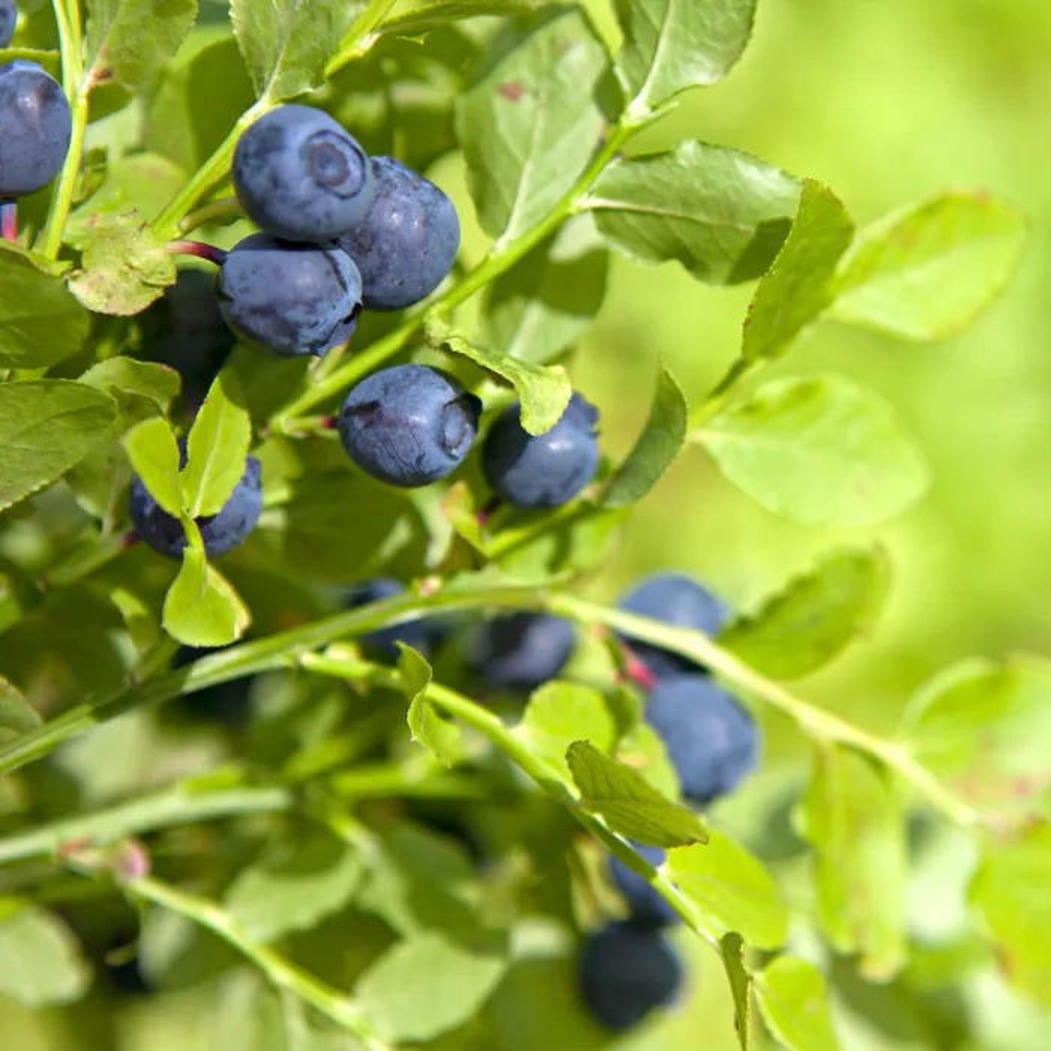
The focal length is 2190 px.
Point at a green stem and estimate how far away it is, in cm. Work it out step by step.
Pixel: (460, 290)
Edge pixels: (280, 431), (643, 122)
Apparent size = √((643 − 280)² + (431 − 122)²) = 477 px
Actual size ≈ 2.6 cm
Depth = focal length × actual size ÷ apparent size = 2190 × 2.6 ÷ 477 = 11.9 cm
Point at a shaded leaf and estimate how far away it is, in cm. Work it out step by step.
Pixel: (530, 117)
Edge pixels: (494, 234), (566, 9)
Apparent size = √((566 − 494)² + (234 − 9)²) = 236 px
Actual size ≈ 1.4 cm
Depth = focal length × actual size ÷ apparent size = 2190 × 1.4 ÷ 236 = 13.0 cm
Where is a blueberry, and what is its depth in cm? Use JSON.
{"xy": [403, 237], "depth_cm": 11.2}
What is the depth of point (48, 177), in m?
0.111
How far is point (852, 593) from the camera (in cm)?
13.9
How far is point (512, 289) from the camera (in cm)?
13.5
